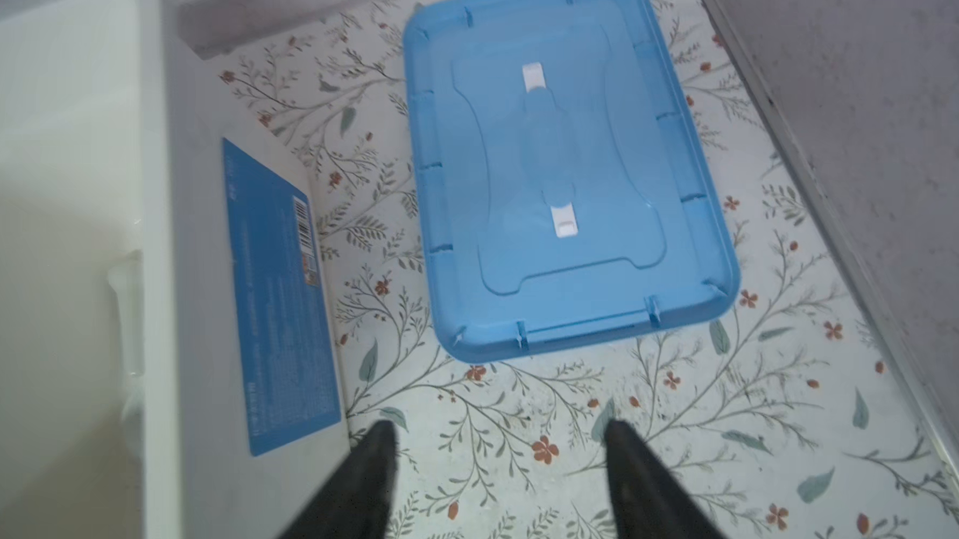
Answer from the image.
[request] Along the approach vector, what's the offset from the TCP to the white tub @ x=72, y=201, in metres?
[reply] approximately 0.235 meters
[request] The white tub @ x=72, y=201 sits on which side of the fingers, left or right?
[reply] left
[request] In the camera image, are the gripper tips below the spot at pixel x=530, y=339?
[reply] yes
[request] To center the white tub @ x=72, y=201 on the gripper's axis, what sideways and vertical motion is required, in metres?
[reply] 0.369 meters to the left; 0.029 meters down
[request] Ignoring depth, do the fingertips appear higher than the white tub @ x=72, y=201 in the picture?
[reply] no
